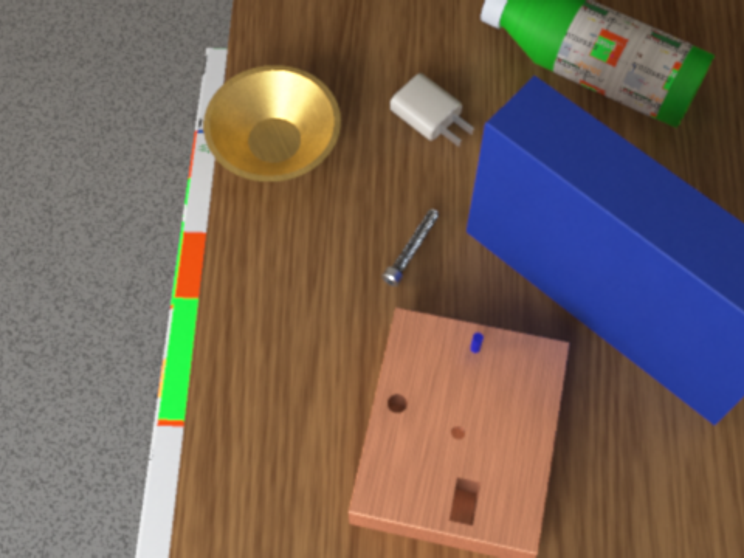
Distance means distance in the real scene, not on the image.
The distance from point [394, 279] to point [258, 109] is 15.4 cm.
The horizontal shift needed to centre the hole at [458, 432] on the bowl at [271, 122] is 23.6 cm.
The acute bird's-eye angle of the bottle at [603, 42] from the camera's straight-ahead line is 60°.
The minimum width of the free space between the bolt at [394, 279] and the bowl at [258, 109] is 7.2 cm.
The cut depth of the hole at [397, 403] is 1.9 cm.
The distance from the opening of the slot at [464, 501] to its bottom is 2.5 cm.
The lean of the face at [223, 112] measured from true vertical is 46°.
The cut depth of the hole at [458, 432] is 0.5 cm.
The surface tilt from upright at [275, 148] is 90°.
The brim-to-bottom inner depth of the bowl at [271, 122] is 2.1 cm.
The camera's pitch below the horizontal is 65°.
